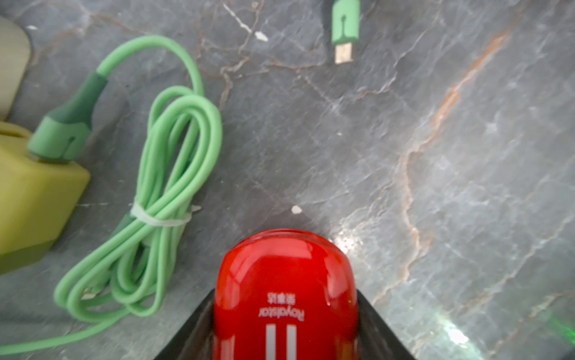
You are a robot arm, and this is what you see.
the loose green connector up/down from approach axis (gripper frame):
Up by 10.3 cm
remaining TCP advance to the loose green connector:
4.5 cm
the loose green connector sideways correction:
Right by 2.7 cm
